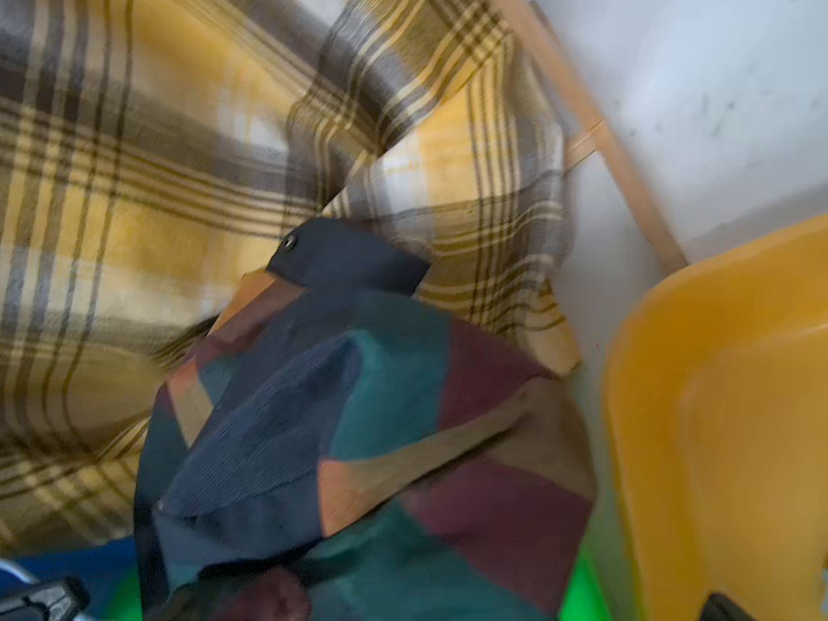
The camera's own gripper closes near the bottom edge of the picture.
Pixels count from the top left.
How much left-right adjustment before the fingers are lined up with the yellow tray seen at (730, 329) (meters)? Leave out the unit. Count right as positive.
+0.127
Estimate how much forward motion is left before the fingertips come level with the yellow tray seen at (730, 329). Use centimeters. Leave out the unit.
14.0
